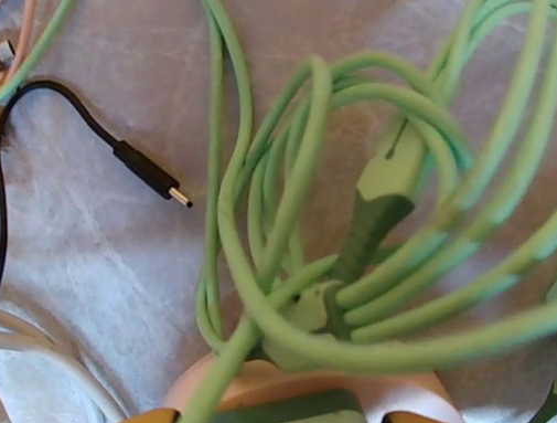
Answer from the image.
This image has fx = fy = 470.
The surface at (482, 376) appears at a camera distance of 14.0 centimetres.
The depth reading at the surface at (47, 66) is 14.1 centimetres.
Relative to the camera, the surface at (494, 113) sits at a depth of 12.8 centimetres.
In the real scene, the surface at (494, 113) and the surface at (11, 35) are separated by 16.9 centimetres, point to point.
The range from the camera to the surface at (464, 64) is 12.6 centimetres.
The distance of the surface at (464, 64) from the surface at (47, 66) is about 13.7 centimetres.
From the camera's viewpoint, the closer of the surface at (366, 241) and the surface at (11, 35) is the surface at (366, 241).
